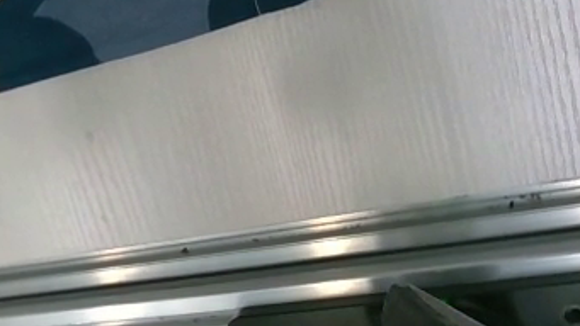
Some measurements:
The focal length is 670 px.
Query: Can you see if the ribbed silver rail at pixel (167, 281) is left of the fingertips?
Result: Yes.
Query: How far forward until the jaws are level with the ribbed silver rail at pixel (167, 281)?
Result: 105 millimetres.
